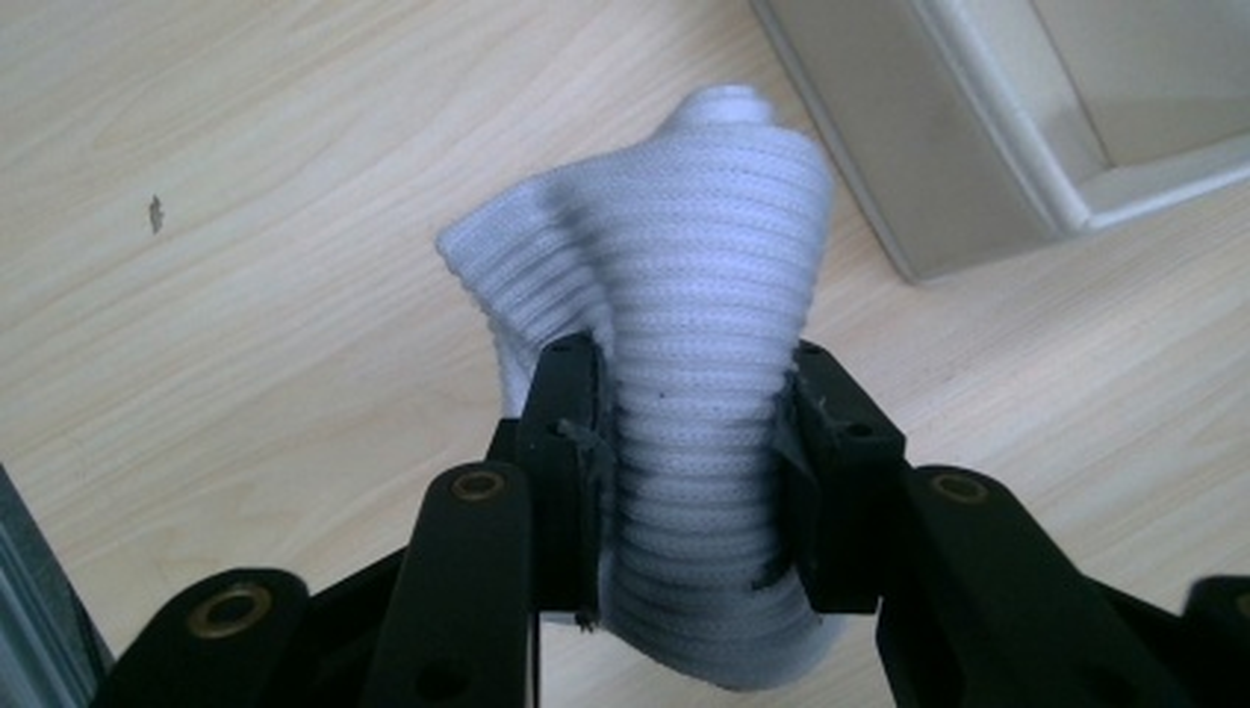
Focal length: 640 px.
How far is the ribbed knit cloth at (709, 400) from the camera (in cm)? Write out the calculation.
True span ≈ 8.4 cm
Endpoints: (612, 155), (814, 662)
Span in the image = √((814 − 612)² + (662 − 155)²) = 546 px
Distance from the camera = focal length × true span ÷ span in the image = 640 × 8.4 ÷ 546 = 9.8 cm
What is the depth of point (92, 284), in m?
0.28
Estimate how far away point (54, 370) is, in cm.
27.5
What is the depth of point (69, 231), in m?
0.28
